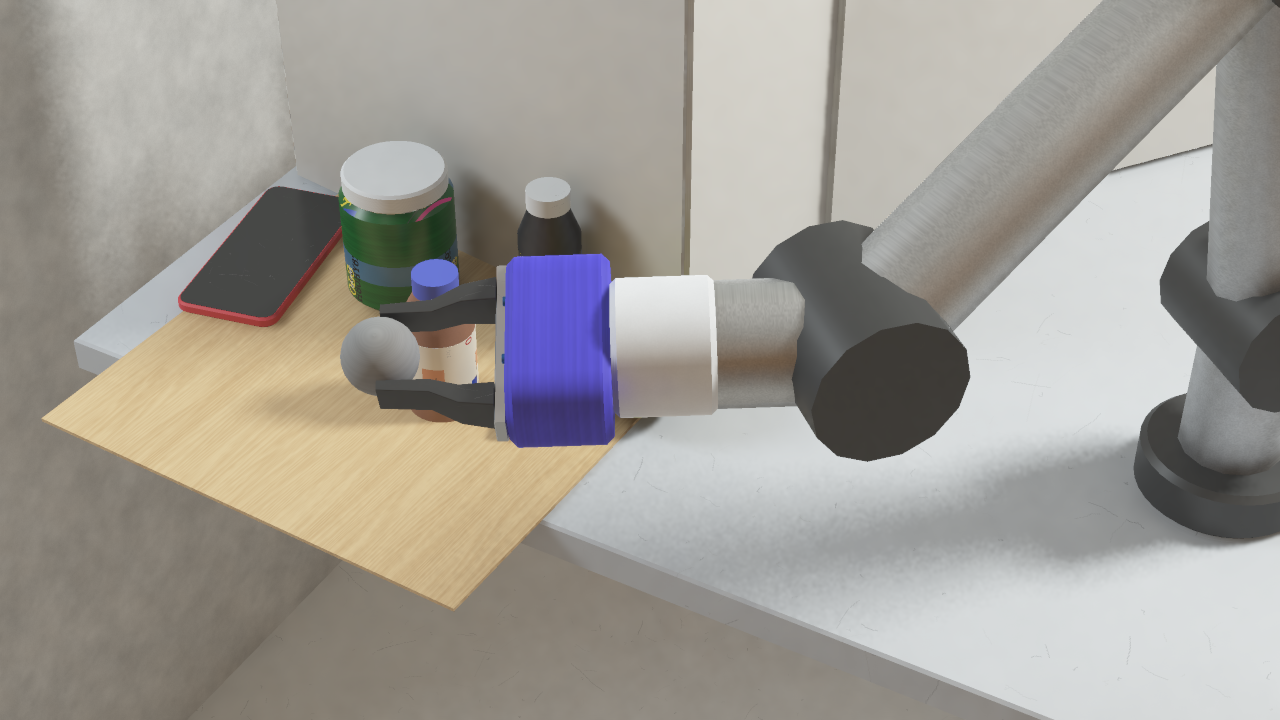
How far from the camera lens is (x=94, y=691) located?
2.149 m

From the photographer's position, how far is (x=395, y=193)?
1.393 m

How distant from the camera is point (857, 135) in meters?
1.463

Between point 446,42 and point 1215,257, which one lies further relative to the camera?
point 446,42

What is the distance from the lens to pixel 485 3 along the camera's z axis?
4.471 ft

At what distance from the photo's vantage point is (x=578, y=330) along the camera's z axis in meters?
1.014

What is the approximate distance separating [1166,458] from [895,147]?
1.074ft

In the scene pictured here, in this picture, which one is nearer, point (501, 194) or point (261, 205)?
point (501, 194)

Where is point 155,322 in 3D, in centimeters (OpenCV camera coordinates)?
(-33.9, -2.6, 145.0)

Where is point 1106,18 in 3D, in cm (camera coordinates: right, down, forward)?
(23.1, -16.9, 102.8)

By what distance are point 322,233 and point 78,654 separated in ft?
2.569

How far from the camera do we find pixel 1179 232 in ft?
5.038

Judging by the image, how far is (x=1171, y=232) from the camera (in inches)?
60.45

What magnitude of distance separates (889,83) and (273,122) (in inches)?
34.22

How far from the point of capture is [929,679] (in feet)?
3.905

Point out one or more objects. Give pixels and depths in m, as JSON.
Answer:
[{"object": "ball", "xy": [379, 353], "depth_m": 1.021}, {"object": "phone", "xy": [266, 258], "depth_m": 1.492}]

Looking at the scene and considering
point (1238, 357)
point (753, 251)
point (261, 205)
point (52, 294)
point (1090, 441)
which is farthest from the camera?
point (52, 294)

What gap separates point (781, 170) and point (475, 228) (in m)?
0.228
